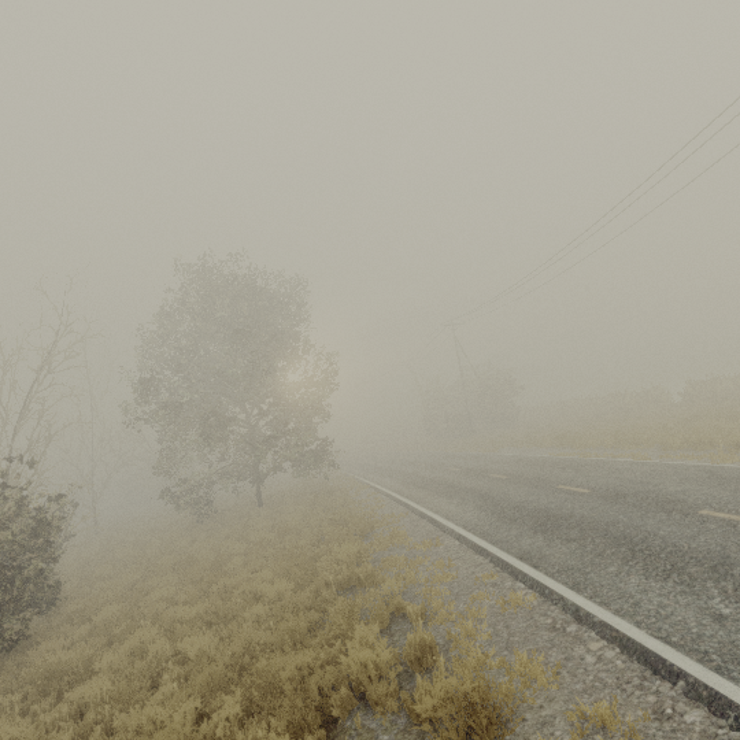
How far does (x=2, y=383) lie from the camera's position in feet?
56.4

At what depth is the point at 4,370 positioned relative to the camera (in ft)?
56.7

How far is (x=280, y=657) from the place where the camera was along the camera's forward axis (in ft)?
20.5

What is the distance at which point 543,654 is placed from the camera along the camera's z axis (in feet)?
17.8

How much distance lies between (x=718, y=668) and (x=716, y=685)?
0.27 meters

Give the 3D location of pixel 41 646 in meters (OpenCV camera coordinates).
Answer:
(-6.88, 5.83, 9.75)

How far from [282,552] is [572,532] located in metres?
8.45

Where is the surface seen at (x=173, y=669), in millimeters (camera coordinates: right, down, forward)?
(-3182, 4896, 7415)

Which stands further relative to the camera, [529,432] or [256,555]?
[529,432]

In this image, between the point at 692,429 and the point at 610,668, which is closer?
the point at 610,668

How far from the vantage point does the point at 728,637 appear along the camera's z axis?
15.1 feet

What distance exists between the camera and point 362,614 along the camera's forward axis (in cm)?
822

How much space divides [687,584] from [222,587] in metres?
9.79

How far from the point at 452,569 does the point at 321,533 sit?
7.46 metres

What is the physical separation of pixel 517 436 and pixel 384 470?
9.37 meters

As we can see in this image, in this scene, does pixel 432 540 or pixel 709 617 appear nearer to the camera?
pixel 709 617

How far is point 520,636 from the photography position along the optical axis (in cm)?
608

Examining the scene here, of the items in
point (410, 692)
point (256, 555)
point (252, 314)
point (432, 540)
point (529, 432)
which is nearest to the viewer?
point (410, 692)

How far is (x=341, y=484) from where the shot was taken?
96.3ft

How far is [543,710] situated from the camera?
15.0 feet

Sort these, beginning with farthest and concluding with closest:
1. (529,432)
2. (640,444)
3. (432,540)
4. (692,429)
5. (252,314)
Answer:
(529,432) > (252,314) > (640,444) > (692,429) > (432,540)
